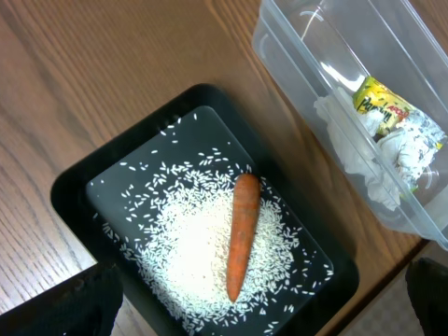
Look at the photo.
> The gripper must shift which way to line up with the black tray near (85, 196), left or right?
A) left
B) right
A)
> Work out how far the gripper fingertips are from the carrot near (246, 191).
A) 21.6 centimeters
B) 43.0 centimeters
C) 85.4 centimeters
A)
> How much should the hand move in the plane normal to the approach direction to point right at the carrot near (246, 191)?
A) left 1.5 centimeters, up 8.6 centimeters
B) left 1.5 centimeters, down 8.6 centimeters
B)
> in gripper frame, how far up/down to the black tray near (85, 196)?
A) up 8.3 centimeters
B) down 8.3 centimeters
B)
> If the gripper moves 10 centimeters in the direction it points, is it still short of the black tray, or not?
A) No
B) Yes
B)
